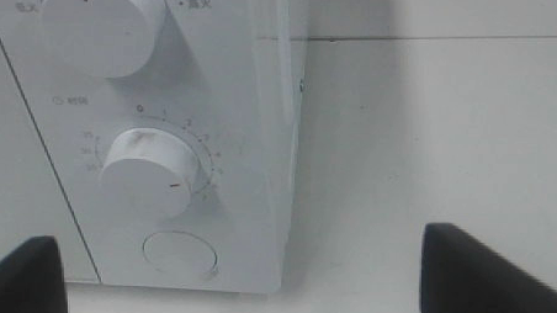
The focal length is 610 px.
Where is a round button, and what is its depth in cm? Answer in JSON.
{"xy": [179, 253], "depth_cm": 28.3}
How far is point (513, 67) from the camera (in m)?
0.463
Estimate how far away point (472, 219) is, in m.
0.355
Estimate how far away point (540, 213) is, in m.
0.358
